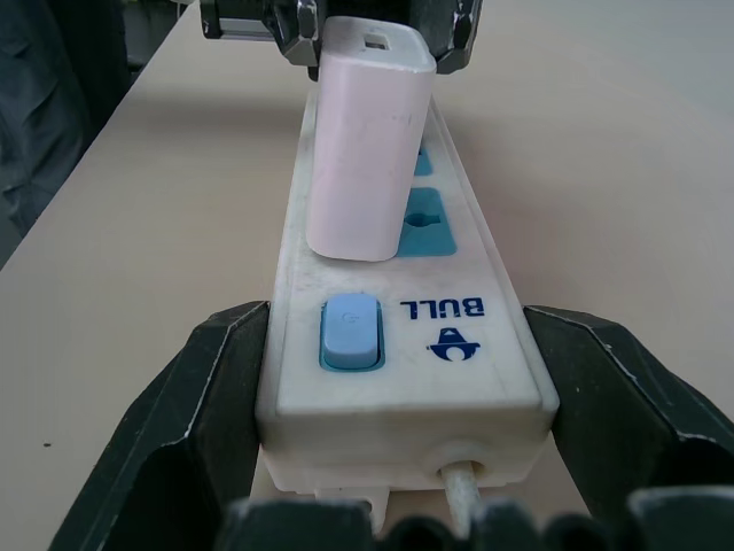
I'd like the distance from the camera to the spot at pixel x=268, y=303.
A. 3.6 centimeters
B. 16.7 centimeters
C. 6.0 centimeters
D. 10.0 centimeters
D
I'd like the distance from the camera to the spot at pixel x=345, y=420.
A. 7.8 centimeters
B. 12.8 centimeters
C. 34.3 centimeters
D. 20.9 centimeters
A
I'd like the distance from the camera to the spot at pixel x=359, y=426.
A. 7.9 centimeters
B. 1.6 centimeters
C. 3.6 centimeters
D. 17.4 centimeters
A
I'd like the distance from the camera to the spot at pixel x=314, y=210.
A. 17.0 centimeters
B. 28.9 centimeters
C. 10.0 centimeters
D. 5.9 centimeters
C
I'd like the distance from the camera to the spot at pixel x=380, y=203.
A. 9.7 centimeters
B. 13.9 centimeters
A
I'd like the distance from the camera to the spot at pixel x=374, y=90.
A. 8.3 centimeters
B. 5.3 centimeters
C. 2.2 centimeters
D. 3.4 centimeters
A
